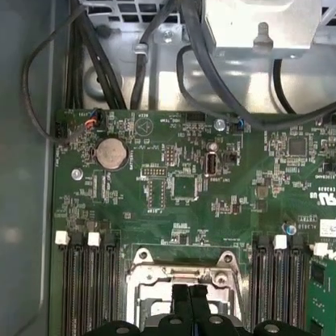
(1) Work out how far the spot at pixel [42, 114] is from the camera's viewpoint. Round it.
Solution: 20cm.
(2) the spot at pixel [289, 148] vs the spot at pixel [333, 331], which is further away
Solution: The spot at pixel [289, 148].
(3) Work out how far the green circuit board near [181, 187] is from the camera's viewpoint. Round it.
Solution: 21cm.
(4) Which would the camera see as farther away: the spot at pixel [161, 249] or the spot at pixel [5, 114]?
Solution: The spot at pixel [161, 249].
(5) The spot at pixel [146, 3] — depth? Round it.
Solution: 20cm.
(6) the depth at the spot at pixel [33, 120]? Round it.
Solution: 18cm.
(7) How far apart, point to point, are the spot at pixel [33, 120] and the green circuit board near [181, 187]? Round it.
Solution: 10cm.
